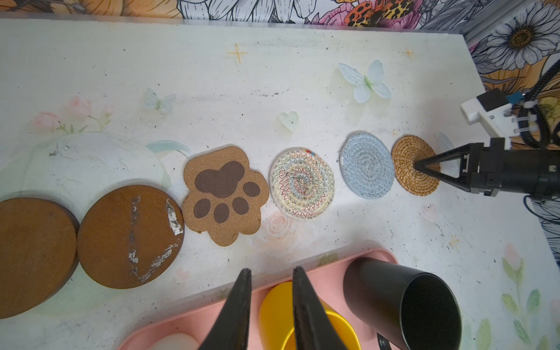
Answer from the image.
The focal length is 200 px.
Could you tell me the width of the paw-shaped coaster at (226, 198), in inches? 4.6 inches
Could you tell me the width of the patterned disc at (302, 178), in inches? 4.1 inches
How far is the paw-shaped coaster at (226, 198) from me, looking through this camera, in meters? 0.269 meters
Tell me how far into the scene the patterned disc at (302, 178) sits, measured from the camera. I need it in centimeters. 30.3 centimeters
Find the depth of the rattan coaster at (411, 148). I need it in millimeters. 370 millimeters
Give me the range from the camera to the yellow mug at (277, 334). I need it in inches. 6.9 inches
